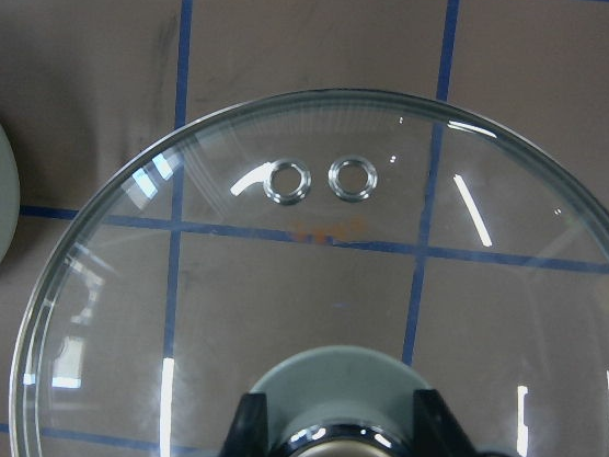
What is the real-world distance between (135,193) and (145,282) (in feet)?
0.73

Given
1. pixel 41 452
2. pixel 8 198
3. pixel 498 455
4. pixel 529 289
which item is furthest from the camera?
pixel 8 198

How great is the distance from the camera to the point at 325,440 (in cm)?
13.1

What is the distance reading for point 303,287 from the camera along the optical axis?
1.561 ft

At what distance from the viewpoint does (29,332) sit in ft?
0.61

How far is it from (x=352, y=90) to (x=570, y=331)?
1.055 ft

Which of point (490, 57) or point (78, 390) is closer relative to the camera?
point (78, 390)

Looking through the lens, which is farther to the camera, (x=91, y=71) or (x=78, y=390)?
(x=91, y=71)

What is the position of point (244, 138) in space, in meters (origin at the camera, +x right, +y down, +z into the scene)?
(-0.024, -0.036, 0.203)

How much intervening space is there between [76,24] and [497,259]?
1.422 feet

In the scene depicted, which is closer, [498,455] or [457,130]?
[498,455]

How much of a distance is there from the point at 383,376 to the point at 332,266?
32.5 centimetres

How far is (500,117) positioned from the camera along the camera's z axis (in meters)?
0.46

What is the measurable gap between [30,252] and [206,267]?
0.627 feet

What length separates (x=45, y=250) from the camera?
504 mm

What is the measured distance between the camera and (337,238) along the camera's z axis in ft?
1.37

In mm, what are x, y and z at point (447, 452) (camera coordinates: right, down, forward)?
(34, 54, 122)

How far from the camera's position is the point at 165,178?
0.20 metres

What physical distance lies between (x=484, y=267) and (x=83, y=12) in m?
0.43

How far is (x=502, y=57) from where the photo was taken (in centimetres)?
44.8

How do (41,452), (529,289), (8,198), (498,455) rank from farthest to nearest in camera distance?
(8,198) → (529,289) → (41,452) → (498,455)

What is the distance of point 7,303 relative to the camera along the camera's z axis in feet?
1.69

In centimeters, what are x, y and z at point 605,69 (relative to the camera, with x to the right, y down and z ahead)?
(26.5, -14.0, 44.4)
